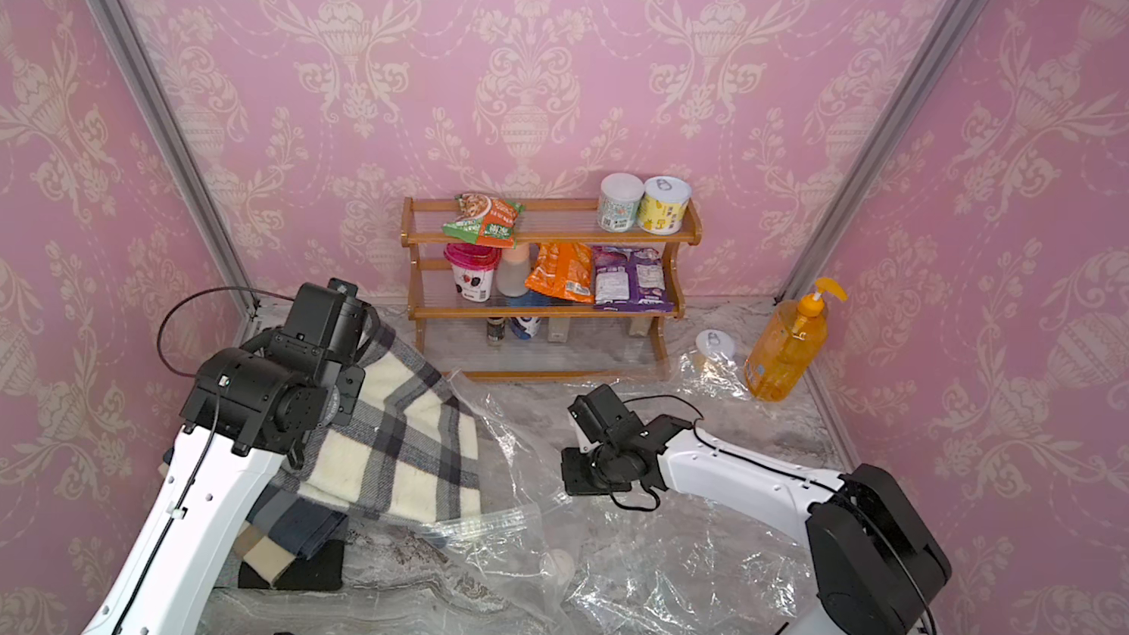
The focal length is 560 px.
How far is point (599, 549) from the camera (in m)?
0.89
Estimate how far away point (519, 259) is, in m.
0.97
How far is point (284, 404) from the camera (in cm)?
41.5
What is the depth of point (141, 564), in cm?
38.6
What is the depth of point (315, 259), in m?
1.18
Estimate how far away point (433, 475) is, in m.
0.80
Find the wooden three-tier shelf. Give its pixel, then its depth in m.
(494, 259), 0.942 m
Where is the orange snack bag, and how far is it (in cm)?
(561, 269), 102.2 cm
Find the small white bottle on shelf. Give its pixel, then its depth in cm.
(513, 265), 97.8 cm
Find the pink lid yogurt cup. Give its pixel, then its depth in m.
(473, 266), 0.950 m
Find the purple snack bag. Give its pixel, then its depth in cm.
(629, 278), 101.3 cm
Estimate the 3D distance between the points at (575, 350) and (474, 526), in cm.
50.3
